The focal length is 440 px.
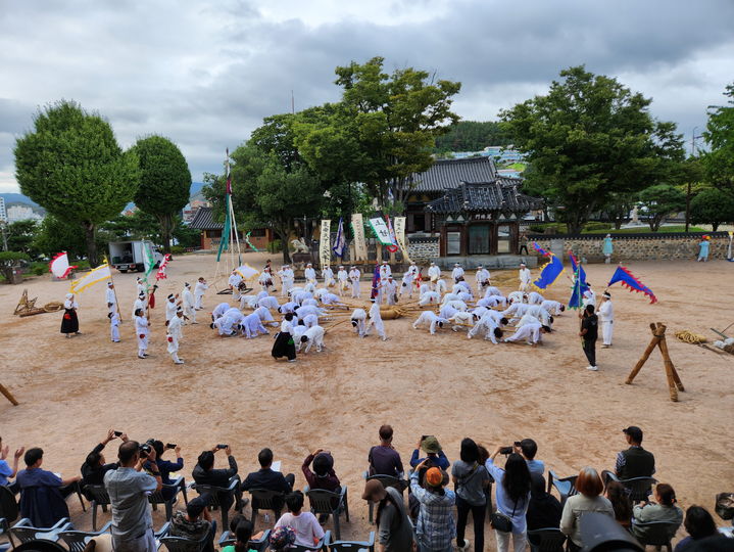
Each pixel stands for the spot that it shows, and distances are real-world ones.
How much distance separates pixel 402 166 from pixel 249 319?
17.7 metres

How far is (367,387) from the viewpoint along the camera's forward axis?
9.65 metres

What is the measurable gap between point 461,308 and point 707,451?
807cm

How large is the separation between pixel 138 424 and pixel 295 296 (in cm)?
816

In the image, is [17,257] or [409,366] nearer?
[409,366]

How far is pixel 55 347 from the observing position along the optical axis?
13320 mm

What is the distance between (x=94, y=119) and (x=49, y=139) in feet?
12.2

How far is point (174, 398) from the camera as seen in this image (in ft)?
30.7

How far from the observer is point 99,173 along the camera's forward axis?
28422mm

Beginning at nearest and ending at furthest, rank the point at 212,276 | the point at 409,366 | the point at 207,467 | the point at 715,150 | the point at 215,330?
the point at 207,467, the point at 409,366, the point at 215,330, the point at 715,150, the point at 212,276

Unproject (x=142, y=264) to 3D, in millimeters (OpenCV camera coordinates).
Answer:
(-15633, -817, 30891)

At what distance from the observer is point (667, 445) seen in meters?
6.91

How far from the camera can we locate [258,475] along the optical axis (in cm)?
509

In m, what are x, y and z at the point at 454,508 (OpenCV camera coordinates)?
(1.08, 2.85, 5.45)

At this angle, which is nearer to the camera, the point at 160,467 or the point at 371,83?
the point at 160,467

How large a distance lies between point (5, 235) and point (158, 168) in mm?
11758

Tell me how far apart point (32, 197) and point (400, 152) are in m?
23.7

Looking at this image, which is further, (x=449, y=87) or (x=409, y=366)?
(x=449, y=87)

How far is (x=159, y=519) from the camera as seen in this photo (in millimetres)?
5664

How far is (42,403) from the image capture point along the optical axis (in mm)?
9219

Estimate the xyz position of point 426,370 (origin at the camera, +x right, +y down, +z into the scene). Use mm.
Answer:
(1407, 2244, 10547)

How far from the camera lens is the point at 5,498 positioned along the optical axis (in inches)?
198

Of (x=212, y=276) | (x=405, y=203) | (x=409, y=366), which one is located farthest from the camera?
(x=405, y=203)
